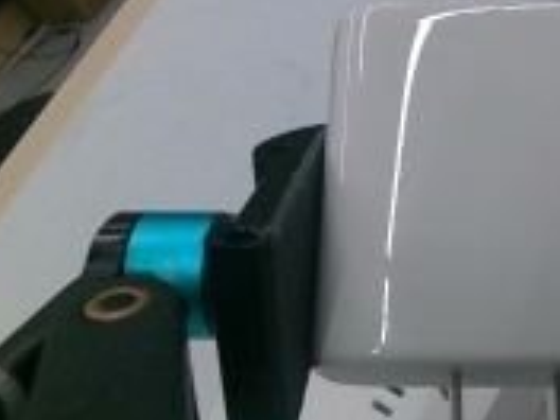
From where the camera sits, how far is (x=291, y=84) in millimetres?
386

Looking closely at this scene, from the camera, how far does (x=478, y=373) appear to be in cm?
8.4

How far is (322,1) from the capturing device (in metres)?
0.42

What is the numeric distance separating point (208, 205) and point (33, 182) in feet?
0.54

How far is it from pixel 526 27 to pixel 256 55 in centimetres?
35.2

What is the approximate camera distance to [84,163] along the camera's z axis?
0.46 metres

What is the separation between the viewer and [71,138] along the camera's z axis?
485mm

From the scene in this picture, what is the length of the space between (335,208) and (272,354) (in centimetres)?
2.3

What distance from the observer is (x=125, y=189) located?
412mm

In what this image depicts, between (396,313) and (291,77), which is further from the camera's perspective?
(291,77)

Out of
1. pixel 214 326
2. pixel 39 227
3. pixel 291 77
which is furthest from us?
pixel 39 227

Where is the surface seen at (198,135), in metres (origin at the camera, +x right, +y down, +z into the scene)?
(-0.043, -0.042, 0.405)

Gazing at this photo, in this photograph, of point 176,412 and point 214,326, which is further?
point 214,326

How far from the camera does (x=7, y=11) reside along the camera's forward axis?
2604 mm

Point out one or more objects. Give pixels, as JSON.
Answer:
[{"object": "white two-port USB charger", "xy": [501, 186]}]

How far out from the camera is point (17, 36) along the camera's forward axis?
2630 millimetres

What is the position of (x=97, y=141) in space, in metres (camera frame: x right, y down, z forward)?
(-0.110, -0.044, 0.464)

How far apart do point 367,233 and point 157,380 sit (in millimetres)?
37
